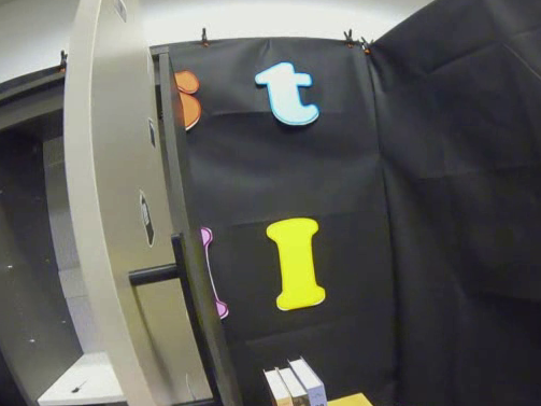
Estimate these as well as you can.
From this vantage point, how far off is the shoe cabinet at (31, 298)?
56.6 cm
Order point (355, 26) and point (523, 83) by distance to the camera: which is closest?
point (523, 83)
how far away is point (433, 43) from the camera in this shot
87.9 cm
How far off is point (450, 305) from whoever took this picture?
90.9 cm
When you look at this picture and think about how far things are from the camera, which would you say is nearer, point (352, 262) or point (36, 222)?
point (36, 222)
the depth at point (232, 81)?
110.1 cm
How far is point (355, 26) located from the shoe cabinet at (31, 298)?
150.1 cm
